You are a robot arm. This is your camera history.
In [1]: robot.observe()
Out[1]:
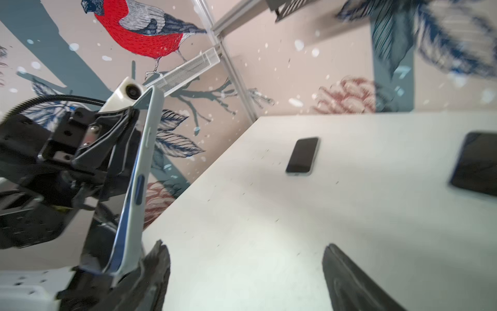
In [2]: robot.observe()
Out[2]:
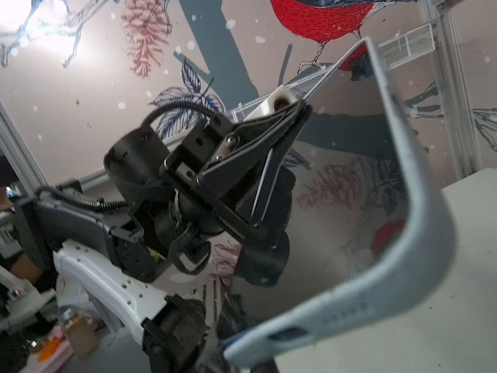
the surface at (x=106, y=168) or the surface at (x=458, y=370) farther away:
The surface at (x=458, y=370)
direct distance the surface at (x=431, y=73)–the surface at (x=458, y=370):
65 centimeters
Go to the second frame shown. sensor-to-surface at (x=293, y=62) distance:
68 centimeters
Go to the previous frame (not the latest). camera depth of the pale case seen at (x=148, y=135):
14 centimeters
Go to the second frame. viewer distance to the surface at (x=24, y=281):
103 centimeters
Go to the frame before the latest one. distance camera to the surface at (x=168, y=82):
64 centimeters
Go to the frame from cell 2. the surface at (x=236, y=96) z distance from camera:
68 centimeters
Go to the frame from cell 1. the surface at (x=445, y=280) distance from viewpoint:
23 centimeters
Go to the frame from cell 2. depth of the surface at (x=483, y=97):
67 centimeters
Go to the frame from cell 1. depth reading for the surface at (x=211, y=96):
80 centimeters
